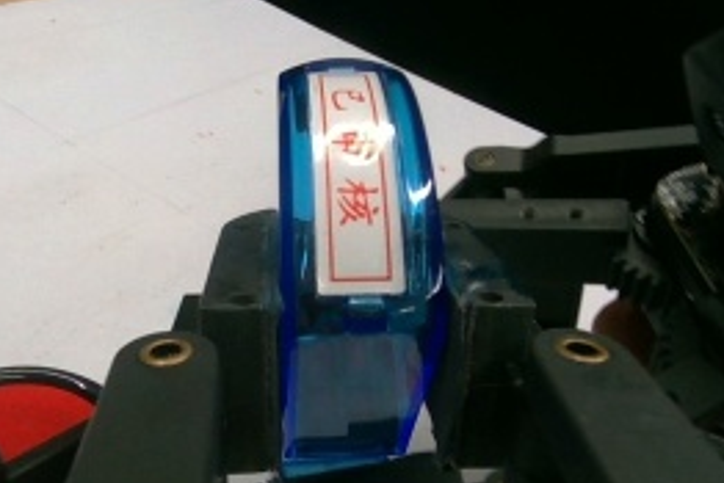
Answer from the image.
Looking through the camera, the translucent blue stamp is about 8.8 cm away.
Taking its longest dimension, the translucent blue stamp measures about 7.3 cm.
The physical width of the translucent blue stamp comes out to 2.4 cm.
